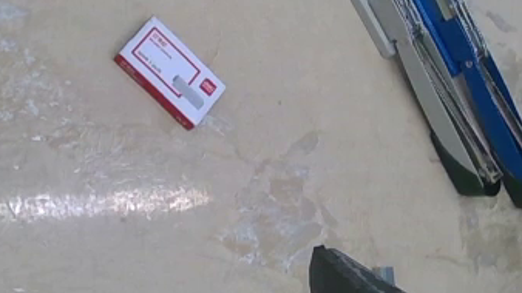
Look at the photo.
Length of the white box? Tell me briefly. That's around 6.7 cm.
